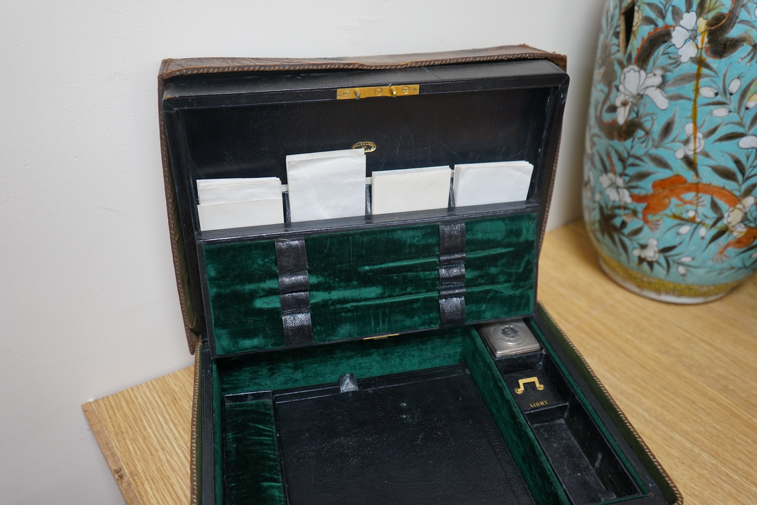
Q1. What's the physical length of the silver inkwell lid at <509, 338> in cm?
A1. 5.6 centimeters.

